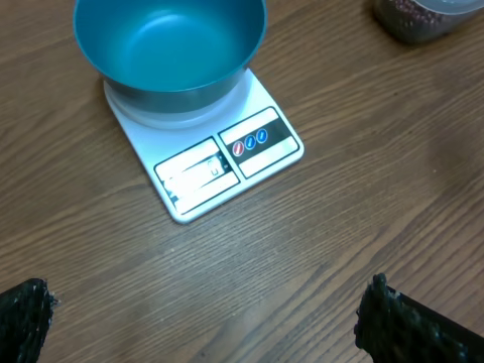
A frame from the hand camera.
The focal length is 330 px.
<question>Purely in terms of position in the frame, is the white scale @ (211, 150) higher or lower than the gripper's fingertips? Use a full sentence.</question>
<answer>The white scale @ (211, 150) is higher in the frame.</answer>
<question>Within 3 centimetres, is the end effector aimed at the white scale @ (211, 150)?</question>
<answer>nope</answer>
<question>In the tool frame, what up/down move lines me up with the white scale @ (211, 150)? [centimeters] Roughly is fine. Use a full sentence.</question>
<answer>For the arm to point straight at the white scale @ (211, 150), its up/down shift in the gripper frame is 4 centimetres down.</answer>
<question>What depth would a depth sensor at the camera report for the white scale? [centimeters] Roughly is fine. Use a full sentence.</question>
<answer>Seen from the camera, the white scale lies at a depth of 33 centimetres.</answer>
